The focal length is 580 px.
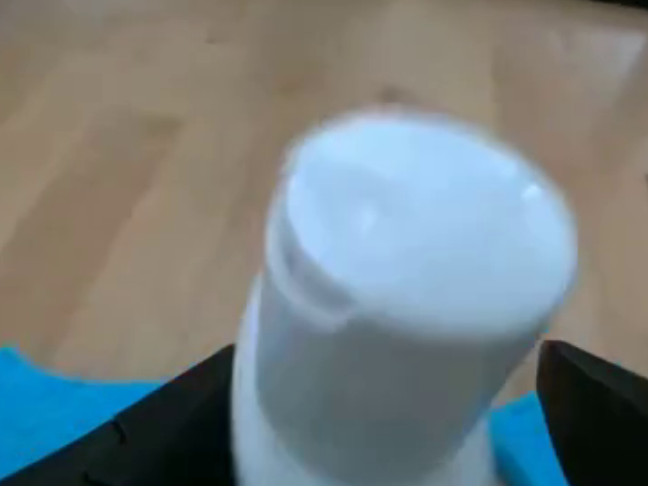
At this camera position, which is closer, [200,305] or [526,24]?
[200,305]

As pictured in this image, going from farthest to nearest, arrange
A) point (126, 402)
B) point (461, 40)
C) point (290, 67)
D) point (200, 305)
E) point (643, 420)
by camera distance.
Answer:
1. point (461, 40)
2. point (290, 67)
3. point (200, 305)
4. point (126, 402)
5. point (643, 420)

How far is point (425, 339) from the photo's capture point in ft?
0.210

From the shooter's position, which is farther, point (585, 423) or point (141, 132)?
point (141, 132)

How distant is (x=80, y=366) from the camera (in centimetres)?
23.7

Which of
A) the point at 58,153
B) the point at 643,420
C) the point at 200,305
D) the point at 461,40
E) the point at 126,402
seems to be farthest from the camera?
the point at 461,40

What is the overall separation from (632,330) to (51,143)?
32.4 centimetres

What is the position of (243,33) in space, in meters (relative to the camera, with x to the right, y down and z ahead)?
(-0.059, -0.155, 0.436)

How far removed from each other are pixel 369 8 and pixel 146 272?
1.060ft

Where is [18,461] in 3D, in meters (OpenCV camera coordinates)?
(-0.099, 0.071, 0.188)

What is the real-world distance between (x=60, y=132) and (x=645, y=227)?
343 mm

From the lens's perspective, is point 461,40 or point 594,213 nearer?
point 594,213

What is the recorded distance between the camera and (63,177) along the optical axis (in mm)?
311

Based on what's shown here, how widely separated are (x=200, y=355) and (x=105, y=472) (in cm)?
19.0

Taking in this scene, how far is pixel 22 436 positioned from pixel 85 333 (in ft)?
0.189

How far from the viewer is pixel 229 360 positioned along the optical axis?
3.81 inches

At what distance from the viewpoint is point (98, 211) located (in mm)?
297

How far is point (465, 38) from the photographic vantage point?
0.472 metres

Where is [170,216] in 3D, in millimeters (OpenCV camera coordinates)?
(-78, -13, 300)

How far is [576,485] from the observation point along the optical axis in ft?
0.296

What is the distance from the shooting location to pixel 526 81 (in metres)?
0.435

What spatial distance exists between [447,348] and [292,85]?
0.353m

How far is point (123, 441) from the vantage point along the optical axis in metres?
0.068
